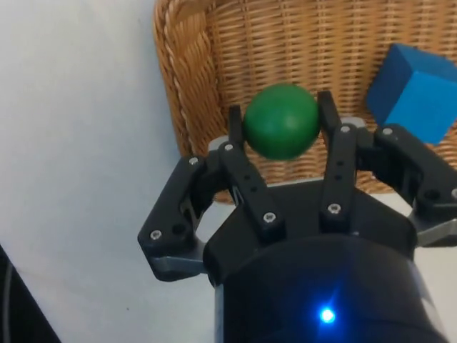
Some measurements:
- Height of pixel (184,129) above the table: 6 centimetres
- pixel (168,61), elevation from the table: 6 centimetres
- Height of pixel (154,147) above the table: 0 centimetres
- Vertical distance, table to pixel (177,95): 6 centimetres
